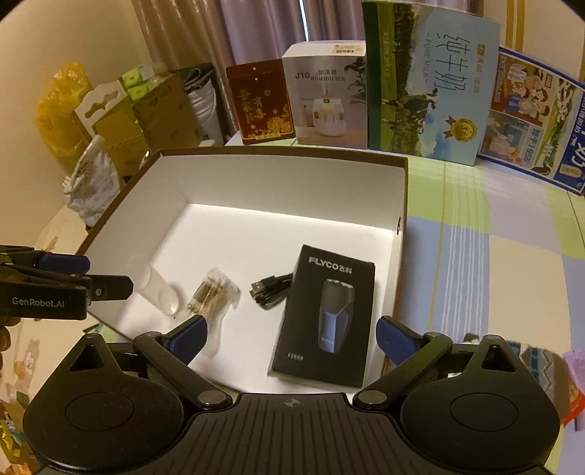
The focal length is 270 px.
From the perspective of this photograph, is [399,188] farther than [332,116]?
No

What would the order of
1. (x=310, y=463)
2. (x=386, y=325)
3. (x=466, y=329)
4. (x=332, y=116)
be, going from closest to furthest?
(x=310, y=463) < (x=386, y=325) < (x=466, y=329) < (x=332, y=116)

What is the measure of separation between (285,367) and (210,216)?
0.279 metres

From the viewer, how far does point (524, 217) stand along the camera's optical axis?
0.312 m

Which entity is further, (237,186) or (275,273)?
(237,186)

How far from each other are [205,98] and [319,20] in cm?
68.1

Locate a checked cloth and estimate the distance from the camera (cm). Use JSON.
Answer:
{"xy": [475, 255], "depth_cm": 29.6}

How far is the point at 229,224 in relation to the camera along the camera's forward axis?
1.280 ft

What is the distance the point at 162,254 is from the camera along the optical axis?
38.0cm

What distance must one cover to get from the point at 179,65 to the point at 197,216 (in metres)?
1.530

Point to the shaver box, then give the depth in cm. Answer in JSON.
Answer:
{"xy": [325, 314], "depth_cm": 23.2}

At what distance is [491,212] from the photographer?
32.9cm

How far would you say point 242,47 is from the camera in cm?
110.6

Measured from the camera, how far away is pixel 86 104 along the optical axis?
2.768ft

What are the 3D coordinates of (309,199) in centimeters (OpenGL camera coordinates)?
(2.2, 6.8, -34.1)

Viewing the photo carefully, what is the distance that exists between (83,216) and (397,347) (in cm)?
111.1

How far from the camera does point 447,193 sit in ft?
1.196

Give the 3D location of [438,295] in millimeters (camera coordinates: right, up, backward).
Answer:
(167, -48, -278)

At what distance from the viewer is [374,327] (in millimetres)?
266
